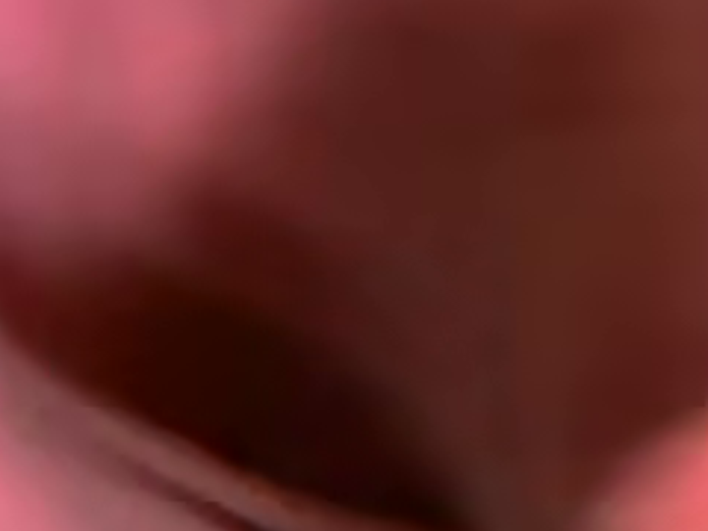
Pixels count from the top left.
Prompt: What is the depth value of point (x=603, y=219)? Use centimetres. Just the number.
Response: 13.8

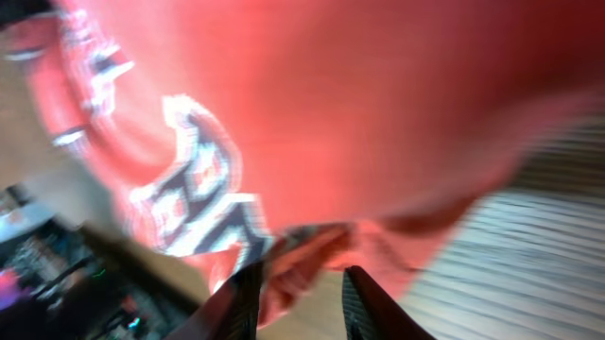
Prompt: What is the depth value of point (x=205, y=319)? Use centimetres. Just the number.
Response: 6.0

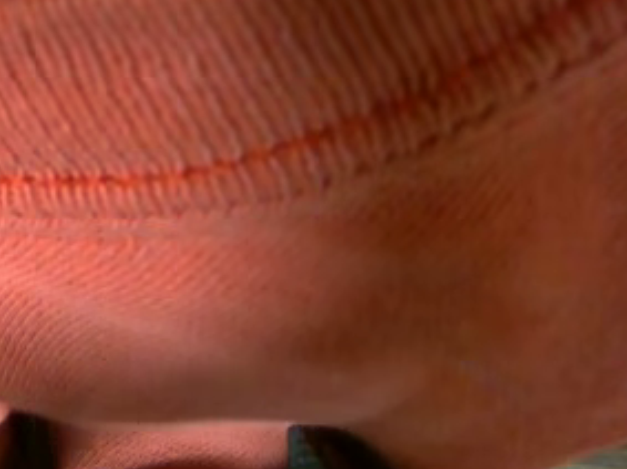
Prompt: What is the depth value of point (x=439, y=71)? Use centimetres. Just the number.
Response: 6.3

